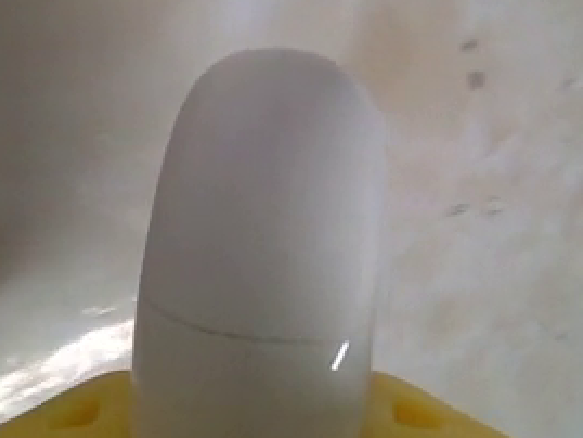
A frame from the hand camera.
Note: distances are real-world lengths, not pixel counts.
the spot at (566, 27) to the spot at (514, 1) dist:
29 mm
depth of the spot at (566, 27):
232 mm
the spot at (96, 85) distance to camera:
123 mm
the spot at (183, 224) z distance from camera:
69 mm
